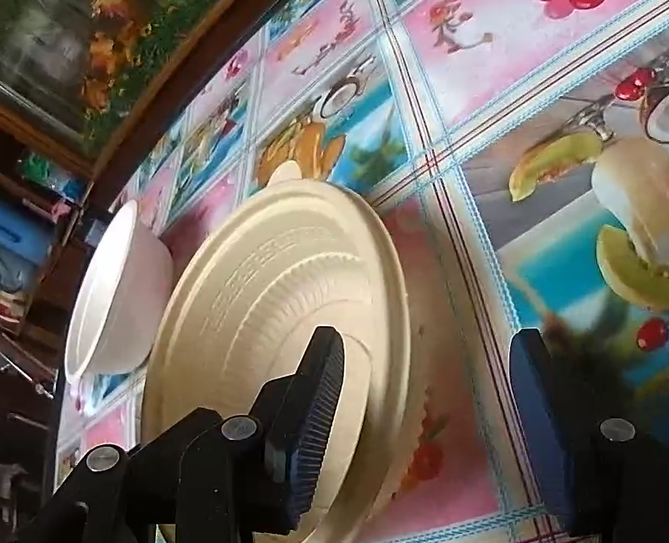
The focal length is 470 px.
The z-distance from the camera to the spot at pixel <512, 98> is 6.8 inches.
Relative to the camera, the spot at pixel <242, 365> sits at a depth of 8.4 inches.
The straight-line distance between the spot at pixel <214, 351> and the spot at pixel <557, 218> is 6.1 inches.
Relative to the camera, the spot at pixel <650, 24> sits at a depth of 5.2 inches.
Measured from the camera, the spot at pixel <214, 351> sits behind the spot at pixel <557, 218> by 2.9 inches.
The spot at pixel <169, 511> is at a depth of 3.0 inches.
